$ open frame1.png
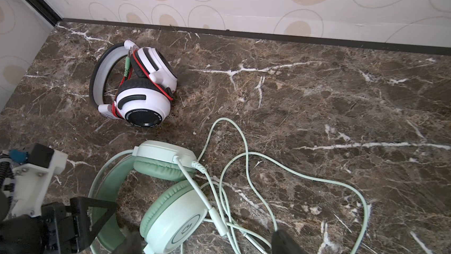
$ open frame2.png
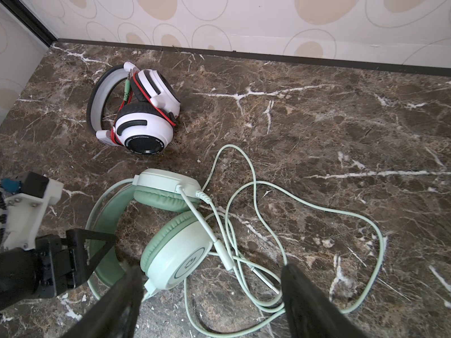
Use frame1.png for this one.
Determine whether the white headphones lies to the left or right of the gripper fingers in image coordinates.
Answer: left
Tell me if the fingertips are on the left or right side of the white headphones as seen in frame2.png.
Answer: right
